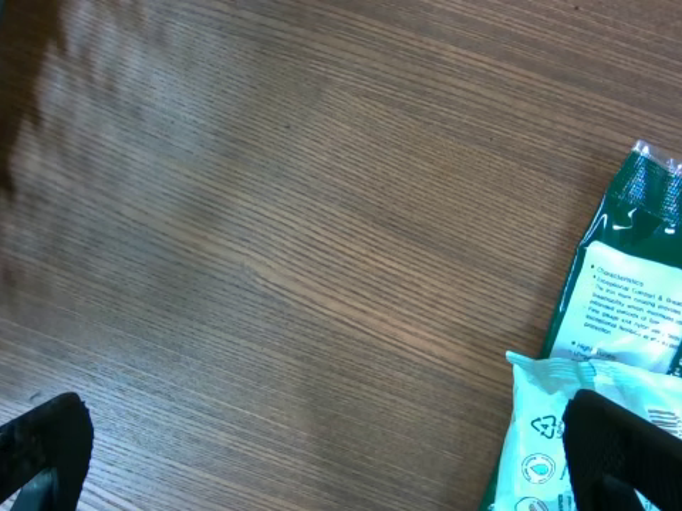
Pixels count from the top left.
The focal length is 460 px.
Query: please estimate depth for the green packet near 650,199
Result: 20.6 cm.
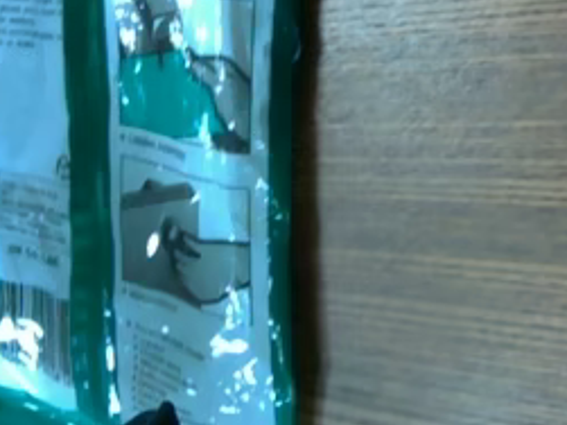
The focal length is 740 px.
Query: please estimate depth for the packet near 132,134
Result: 21.7 cm.
